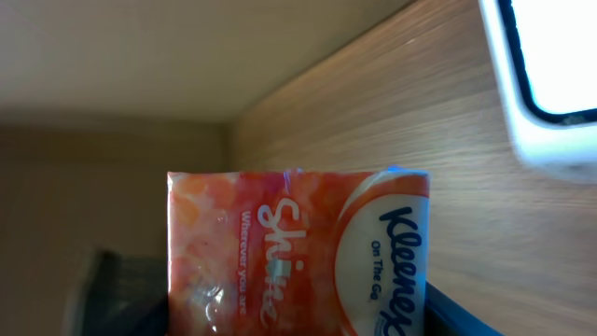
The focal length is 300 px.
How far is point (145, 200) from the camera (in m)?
0.748
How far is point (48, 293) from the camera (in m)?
0.658
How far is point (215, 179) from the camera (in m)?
0.075
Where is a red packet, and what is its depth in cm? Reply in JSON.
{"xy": [297, 245], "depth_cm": 7.1}
